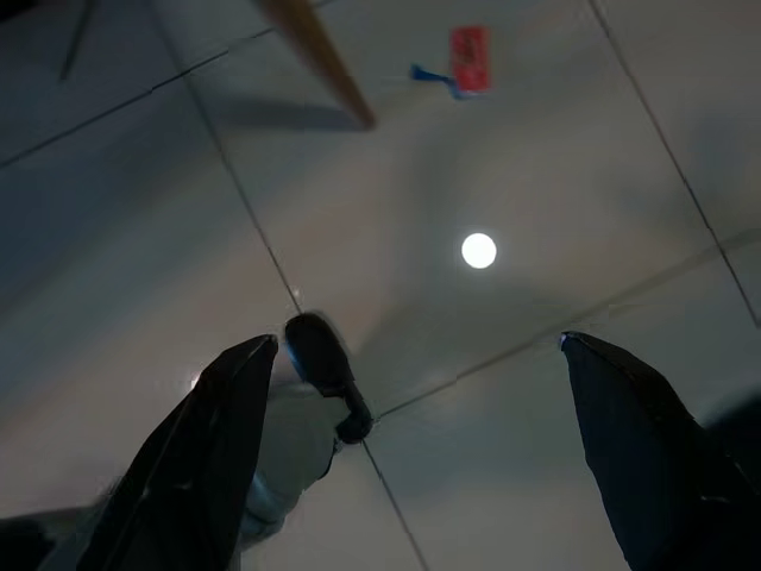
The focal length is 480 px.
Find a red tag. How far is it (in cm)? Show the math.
Position in the image: (469, 50)
Endpoints: (467, 26), (471, 93)
Size in the image = sqrt((471 - 467)^2 + (93 - 26)^2) = 67 px
Actual size: about 9.6 cm
Distance = focal length * actual size / size in the image = 480 * 9.6 / 67 = 68.8 cm
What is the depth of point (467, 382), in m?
0.687
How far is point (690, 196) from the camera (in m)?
0.697
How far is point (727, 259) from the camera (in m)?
0.660
